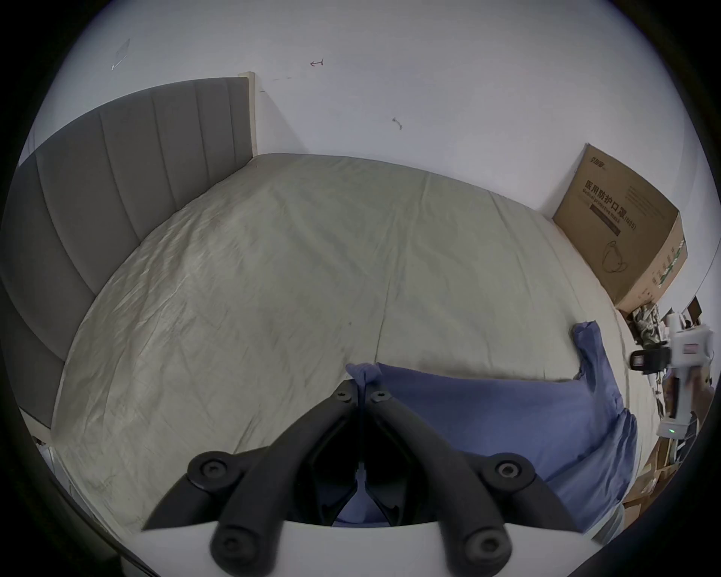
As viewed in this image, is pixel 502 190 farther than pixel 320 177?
Yes

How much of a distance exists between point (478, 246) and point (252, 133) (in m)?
0.92

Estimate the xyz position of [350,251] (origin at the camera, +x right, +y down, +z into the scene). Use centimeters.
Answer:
(-1.7, -6.2, 34.0)

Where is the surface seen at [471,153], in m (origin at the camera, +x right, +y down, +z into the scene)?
(0.452, -0.554, 0.679)

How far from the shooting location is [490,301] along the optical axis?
1.009 ft

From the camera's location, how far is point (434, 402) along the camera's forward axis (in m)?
0.18

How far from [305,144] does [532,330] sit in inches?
37.63

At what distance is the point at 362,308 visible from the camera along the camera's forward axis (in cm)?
27.0

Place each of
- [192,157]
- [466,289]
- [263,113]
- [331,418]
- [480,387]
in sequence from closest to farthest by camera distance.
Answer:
[331,418]
[480,387]
[466,289]
[192,157]
[263,113]

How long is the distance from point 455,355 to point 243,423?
0.25 metres

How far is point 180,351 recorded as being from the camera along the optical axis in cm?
18.9

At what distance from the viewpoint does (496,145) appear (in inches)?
24.61

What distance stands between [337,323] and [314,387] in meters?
0.08

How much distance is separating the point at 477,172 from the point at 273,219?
836mm

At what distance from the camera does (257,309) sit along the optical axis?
0.25 meters

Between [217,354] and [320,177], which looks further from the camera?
[320,177]

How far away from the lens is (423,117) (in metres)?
0.61

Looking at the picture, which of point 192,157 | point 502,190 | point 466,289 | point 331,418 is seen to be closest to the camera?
point 331,418

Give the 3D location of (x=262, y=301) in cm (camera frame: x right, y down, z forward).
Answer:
(-12.7, 1.6, 25.5)

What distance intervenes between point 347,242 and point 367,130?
625 mm

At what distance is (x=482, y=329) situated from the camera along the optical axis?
270mm

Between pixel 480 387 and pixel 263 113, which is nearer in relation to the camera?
pixel 480 387

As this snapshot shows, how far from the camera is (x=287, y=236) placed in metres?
0.35
